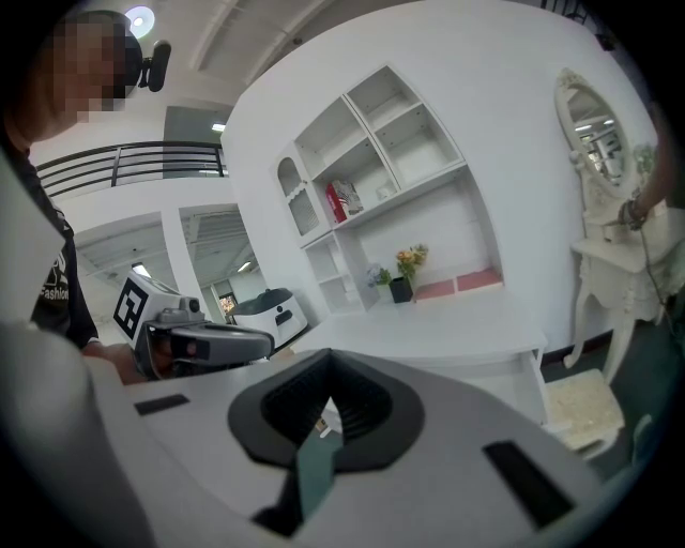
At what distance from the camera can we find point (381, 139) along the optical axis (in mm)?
656

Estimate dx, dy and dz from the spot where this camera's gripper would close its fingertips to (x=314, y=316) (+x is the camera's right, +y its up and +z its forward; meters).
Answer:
(-0.211, -0.372, 1.477)

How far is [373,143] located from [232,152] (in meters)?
2.143

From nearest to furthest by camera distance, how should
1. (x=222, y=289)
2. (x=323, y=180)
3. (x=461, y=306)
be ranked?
(x=461, y=306) → (x=323, y=180) → (x=222, y=289)

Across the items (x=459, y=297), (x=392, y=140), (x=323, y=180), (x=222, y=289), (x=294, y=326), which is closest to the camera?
(x=459, y=297)

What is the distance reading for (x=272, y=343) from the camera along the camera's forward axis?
0.150 metres

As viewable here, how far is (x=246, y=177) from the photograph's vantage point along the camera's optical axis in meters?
1.592

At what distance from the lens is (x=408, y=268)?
30.61 inches

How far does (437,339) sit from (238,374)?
0.550 metres

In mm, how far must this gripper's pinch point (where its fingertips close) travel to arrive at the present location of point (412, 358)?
441

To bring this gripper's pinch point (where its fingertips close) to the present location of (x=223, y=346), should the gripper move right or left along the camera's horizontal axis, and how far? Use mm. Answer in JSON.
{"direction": "left", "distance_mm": 95}

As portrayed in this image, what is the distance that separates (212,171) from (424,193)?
2816mm

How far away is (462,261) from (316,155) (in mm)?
1139

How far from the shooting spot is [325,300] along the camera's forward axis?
108.1 centimetres

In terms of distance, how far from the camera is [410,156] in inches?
28.74

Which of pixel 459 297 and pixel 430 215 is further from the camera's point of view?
pixel 430 215

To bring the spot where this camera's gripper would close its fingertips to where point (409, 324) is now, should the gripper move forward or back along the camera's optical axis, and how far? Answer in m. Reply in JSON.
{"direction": "forward", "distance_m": 0.491}

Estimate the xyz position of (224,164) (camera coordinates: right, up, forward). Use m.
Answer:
(-1.762, 1.737, 1.960)

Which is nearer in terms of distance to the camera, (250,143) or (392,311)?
(392,311)

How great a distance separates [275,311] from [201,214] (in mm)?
1766

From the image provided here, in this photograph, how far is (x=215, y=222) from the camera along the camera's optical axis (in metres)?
2.100

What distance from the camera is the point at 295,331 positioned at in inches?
50.07

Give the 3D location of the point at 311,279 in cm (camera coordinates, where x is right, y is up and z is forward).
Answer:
(-21.4, -5.3, 143.6)

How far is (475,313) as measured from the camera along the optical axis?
1.497ft

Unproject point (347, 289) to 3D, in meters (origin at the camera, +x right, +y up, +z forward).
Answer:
(0.089, -0.121, 1.246)

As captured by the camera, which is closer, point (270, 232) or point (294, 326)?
point (294, 326)

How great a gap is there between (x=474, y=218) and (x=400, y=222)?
40.3 centimetres
